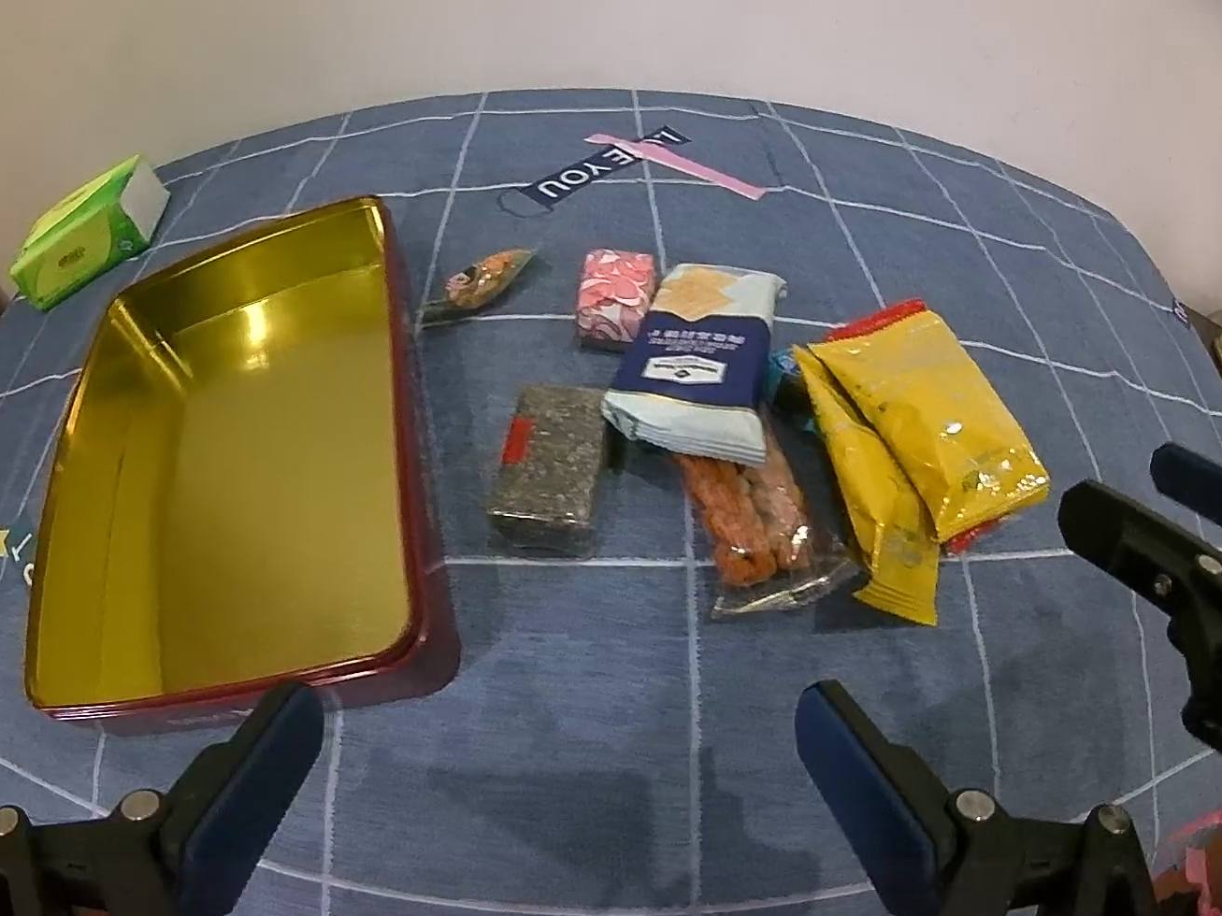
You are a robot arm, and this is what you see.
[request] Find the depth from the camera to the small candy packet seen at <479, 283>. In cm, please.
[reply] 25.7 cm.
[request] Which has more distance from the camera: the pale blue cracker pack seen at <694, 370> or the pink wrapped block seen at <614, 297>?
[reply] The pink wrapped block.
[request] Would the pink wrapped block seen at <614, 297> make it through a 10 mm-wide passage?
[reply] No.
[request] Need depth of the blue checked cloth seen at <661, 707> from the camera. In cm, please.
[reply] 18.5 cm.
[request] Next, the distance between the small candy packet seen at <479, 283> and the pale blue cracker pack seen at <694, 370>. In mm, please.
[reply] 118 mm.
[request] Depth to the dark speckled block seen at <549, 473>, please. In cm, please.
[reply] 19.8 cm.
